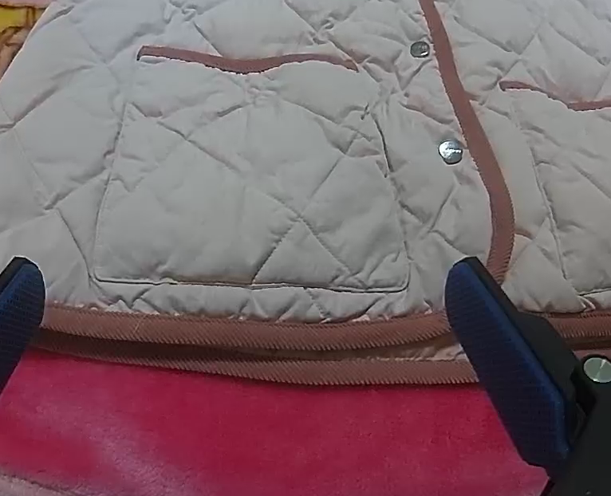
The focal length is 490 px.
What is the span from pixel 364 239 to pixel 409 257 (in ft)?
0.083

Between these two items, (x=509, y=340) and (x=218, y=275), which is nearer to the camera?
(x=509, y=340)

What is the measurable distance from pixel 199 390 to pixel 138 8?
0.265 meters

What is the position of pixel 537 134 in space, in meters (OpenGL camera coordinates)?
(0.147, 0.063, -0.279)

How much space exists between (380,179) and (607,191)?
141 millimetres

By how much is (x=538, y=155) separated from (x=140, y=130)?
233mm

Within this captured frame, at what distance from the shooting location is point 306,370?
0.223 m

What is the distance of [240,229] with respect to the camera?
22.9 centimetres

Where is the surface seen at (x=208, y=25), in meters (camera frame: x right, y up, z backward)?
(-0.066, 0.153, -0.310)

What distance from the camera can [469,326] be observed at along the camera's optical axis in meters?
0.108

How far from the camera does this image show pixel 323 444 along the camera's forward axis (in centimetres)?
21.1

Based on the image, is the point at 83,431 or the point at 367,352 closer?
the point at 83,431

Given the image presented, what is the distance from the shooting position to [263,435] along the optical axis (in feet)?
0.686

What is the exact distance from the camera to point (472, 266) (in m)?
0.112

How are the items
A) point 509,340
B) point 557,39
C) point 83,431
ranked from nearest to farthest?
point 509,340
point 83,431
point 557,39

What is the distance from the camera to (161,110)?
265 mm

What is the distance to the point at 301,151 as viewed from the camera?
0.256 metres

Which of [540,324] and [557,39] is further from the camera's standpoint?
[557,39]

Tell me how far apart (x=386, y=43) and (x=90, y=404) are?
0.293 metres

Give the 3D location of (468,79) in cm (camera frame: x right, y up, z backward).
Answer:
(11.5, 11.0, -31.1)

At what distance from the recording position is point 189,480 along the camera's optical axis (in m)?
0.194

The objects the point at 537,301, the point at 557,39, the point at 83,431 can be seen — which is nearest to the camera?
the point at 83,431

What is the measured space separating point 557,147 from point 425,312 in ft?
0.453
